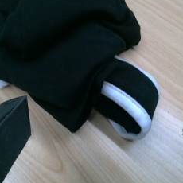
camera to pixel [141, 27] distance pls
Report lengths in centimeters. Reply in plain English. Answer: The camera is separated from pixel [141, 27] by 21.7cm.
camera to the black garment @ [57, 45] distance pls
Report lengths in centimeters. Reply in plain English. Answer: The camera is separated from the black garment @ [57, 45] by 13.3cm.
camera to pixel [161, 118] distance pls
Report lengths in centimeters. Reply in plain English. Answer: The camera is separated from pixel [161, 118] by 16.4cm.
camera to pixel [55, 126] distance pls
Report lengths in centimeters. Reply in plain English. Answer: The camera is separated from pixel [55, 126] by 15.0cm.
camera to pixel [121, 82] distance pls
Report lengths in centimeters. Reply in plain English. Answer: The camera is separated from pixel [121, 82] by 13.2cm.
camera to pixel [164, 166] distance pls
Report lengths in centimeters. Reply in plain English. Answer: The camera is separated from pixel [164, 166] by 14.5cm.
